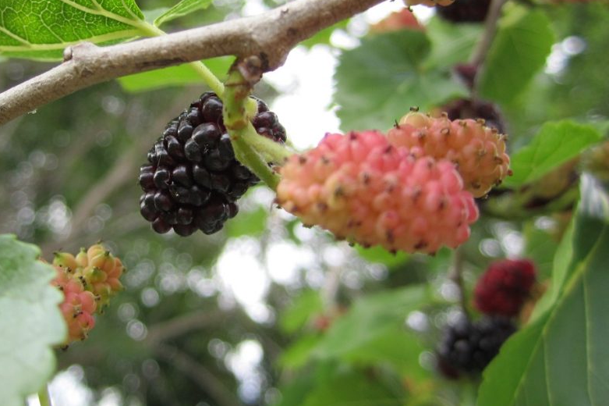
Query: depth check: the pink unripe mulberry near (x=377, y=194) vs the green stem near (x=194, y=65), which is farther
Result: the green stem
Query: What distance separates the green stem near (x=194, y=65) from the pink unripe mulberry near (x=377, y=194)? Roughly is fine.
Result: about 3 centimetres
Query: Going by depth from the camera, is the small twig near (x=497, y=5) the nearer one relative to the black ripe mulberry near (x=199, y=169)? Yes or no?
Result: no
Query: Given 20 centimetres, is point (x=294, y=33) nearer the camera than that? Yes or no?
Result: yes
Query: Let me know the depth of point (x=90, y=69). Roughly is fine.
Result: about 11 centimetres
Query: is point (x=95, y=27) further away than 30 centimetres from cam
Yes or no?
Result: no
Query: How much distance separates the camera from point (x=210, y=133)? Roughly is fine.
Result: about 11 centimetres
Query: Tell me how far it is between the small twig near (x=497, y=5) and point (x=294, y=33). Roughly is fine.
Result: about 9 centimetres
